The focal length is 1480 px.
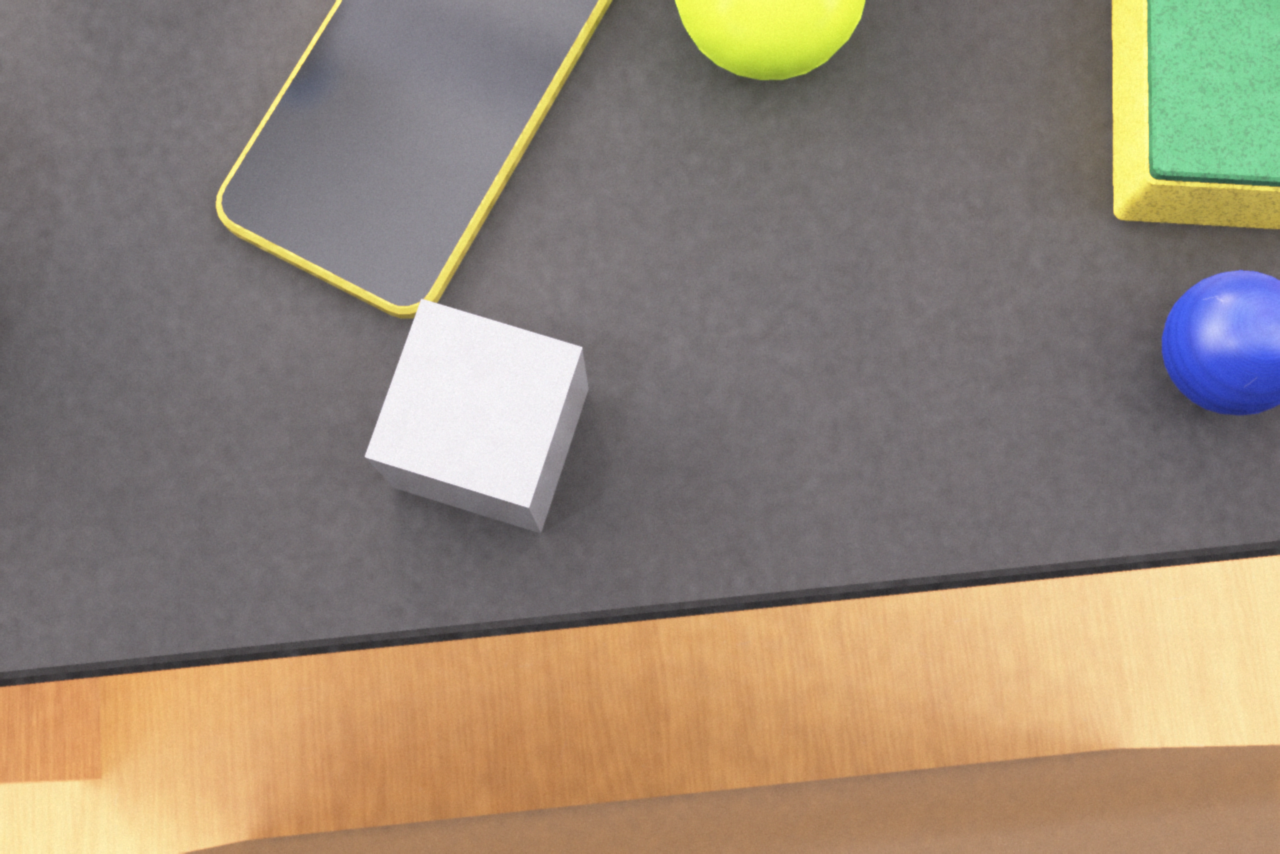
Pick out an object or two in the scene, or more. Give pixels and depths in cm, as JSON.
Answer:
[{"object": "ball", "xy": [1227, 343], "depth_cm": 42.1}]

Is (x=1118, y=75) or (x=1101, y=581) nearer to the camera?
(x=1118, y=75)

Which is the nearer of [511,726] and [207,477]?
[207,477]

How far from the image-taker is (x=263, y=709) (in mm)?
1353

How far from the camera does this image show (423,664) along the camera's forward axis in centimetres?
136.1

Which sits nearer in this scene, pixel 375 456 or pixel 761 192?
pixel 375 456

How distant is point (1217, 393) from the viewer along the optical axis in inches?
16.89

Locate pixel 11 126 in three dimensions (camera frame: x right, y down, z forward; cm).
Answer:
(-20.3, -9.7, 48.0)

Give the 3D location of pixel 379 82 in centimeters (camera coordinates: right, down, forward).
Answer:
(-8.3, -11.0, 47.4)

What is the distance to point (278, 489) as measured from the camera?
1.487 ft

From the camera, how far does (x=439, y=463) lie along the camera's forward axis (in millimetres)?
406

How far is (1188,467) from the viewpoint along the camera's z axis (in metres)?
0.454

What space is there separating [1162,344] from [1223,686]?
1016 millimetres

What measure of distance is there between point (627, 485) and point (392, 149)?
0.130 metres

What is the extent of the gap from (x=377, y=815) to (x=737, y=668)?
35.0 centimetres

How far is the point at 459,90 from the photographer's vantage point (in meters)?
0.473

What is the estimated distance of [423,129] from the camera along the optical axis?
0.470 metres

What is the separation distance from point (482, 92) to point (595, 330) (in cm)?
8.5
